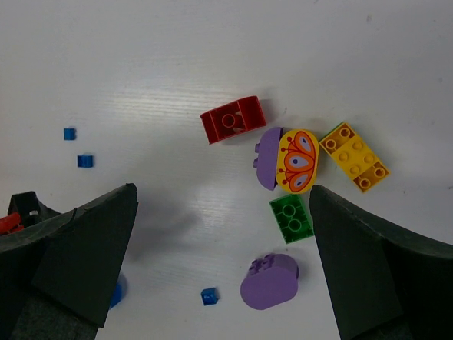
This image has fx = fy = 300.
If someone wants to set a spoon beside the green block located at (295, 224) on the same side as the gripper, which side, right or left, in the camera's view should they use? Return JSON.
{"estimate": "left"}
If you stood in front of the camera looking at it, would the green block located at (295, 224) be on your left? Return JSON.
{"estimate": "yes"}
